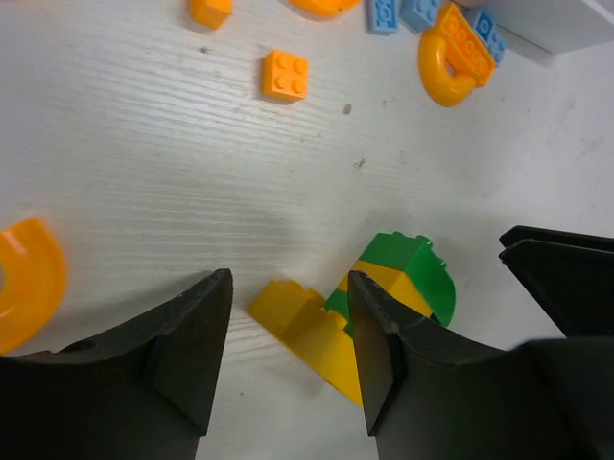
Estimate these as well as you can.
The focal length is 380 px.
Is less or more of the yellow arch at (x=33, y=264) found on the photo's right half than on its left half?
Less.

Cropping slivers off the image's upper edge, which object is lost sooner, the yellow arch or the yellow lego at (x=284, y=71)?
The yellow lego.

If this image were projected onto a thin screen and watched from behind the screen, would the yellow lego at (x=284, y=71) appear to the left or right of the yellow arch?
Left.

If the items were listed from top to bottom as they appear in the image, would the yellow lego at (x=284, y=71) come before the yellow arch?
Yes.

